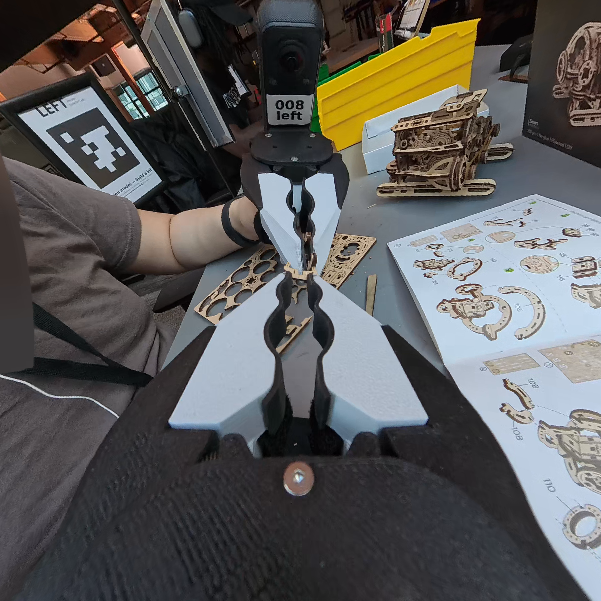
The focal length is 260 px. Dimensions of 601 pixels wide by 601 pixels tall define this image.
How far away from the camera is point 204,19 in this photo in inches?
33.69

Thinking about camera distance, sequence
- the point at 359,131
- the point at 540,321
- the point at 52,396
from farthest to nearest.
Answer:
the point at 359,131, the point at 52,396, the point at 540,321

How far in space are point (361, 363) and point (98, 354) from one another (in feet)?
0.910

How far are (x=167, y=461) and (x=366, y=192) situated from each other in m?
0.404

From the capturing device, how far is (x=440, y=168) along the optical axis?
0.889ft

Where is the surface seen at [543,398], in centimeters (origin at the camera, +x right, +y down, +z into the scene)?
(12.6, 5.1, 13.3)

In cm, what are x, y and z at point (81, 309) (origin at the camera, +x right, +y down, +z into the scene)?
(-22.0, 0.8, 26.4)

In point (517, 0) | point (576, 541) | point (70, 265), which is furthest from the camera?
point (517, 0)

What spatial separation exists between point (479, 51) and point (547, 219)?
0.842m

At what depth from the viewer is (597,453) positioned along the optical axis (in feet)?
0.373

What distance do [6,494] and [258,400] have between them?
9.41 inches

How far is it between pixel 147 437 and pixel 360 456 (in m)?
0.049

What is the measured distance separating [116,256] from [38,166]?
12.089 ft

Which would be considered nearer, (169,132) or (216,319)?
(216,319)

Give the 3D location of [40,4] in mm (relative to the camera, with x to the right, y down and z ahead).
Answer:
(-3513, -4012, 3508)

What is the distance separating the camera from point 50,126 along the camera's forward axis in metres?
0.624

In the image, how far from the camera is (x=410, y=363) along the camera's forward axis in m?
0.080

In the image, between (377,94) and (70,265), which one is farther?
(377,94)

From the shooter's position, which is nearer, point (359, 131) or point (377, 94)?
point (377, 94)

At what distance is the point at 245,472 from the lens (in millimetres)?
52

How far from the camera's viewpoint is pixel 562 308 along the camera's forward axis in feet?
0.517

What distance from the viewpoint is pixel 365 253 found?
0.928 feet

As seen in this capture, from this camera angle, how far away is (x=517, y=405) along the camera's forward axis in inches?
5.33
